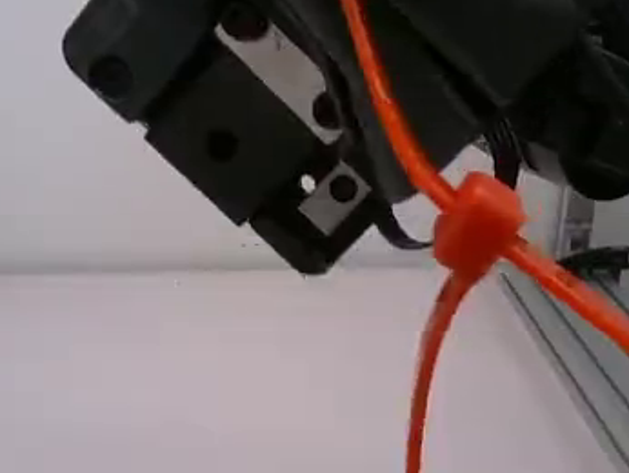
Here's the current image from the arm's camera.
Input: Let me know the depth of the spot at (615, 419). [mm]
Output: 584mm.
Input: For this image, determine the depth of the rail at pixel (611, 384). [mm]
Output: 628mm.
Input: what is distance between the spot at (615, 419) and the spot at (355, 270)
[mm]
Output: 451mm.
